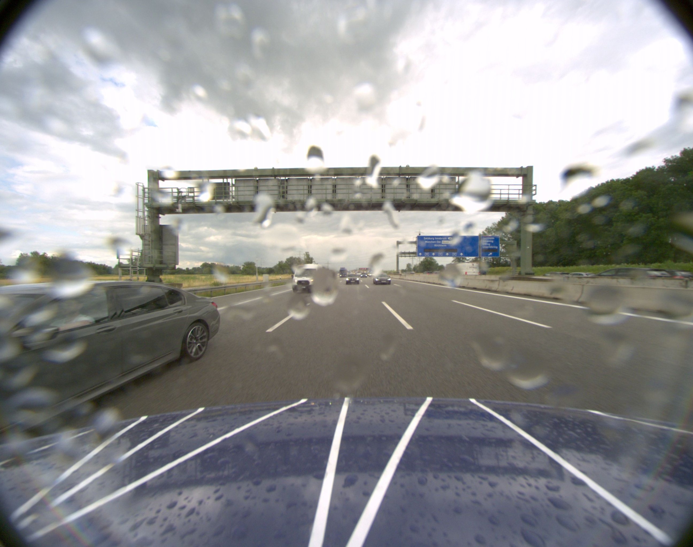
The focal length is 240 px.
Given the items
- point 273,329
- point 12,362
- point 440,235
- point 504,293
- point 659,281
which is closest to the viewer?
point 12,362

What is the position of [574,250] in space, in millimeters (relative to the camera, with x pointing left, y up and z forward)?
(-72813, 8347, 78272)

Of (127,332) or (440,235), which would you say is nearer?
(127,332)

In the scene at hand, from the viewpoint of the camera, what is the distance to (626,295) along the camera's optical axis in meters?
8.82

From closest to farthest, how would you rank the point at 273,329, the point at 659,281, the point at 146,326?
1. the point at 146,326
2. the point at 273,329
3. the point at 659,281

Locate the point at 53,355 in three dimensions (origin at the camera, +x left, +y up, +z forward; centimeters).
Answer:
(273, -73, 226)

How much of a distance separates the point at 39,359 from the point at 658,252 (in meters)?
92.7

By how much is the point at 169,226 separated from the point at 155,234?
1.09 metres

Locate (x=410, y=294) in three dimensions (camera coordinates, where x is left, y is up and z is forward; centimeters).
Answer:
(-448, -130, 1748)

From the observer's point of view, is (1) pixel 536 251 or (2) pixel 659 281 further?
(1) pixel 536 251

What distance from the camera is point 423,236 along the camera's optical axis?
6429cm

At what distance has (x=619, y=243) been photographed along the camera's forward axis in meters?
62.4

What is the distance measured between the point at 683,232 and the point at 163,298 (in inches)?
4003

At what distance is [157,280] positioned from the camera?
703 inches

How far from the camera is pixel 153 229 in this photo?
687 inches

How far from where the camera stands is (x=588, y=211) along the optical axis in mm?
74161

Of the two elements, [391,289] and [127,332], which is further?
[391,289]

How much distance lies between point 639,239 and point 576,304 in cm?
7619

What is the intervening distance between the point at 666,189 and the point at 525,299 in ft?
264

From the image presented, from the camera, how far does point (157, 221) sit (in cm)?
1781

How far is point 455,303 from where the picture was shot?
12.3 meters

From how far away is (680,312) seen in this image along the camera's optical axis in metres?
7.28

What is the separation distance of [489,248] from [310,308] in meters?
66.0
